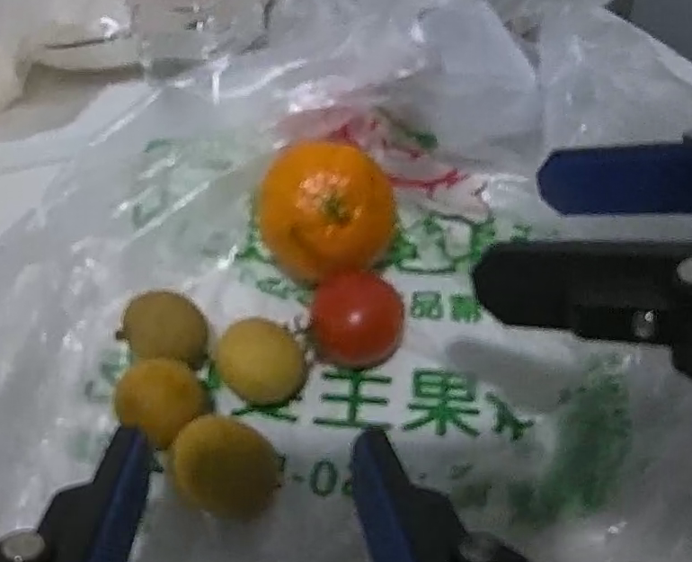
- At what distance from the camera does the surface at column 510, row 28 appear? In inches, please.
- 7.7 inches
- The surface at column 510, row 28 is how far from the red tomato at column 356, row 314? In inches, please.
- 5.2 inches
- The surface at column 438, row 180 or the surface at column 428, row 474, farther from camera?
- the surface at column 438, row 180
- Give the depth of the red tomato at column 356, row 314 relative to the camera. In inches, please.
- 6.0 inches
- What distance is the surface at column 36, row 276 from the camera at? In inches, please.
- 5.9 inches
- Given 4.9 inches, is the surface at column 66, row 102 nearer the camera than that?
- no
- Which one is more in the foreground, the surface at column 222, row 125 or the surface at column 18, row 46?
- the surface at column 222, row 125
